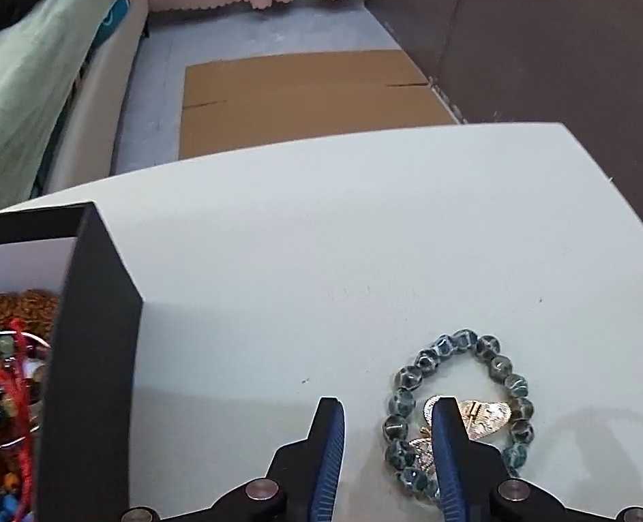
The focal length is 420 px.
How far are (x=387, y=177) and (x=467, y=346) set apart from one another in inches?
3.90

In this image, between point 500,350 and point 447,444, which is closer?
point 447,444

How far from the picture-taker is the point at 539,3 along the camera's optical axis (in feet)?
2.050

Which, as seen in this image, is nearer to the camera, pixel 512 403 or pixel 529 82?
pixel 512 403

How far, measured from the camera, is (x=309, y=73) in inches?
43.59

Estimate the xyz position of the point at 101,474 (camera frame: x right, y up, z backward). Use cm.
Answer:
(-7.0, -6.2, -10.4)

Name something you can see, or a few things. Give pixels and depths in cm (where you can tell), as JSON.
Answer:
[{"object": "blue-green bead bracelet", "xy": [491, 356]}, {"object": "gold butterfly clip", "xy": [484, 416], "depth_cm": 13.7}, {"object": "white tabletop", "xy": [313, 251], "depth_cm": 18.3}, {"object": "open black box", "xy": [99, 373], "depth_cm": 11.6}]

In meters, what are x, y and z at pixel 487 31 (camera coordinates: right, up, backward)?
(0.355, 0.541, -0.807)

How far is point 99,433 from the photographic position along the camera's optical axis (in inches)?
4.29

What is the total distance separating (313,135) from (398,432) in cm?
87.5

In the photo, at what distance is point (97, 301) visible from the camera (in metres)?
0.120

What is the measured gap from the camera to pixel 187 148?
0.908 m

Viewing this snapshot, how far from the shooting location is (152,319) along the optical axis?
16.2cm

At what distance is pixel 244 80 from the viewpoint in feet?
3.549

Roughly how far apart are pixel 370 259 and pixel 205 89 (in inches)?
41.42

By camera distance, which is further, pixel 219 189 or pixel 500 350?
pixel 219 189

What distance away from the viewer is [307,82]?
108.1 cm

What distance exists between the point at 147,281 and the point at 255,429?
80 mm
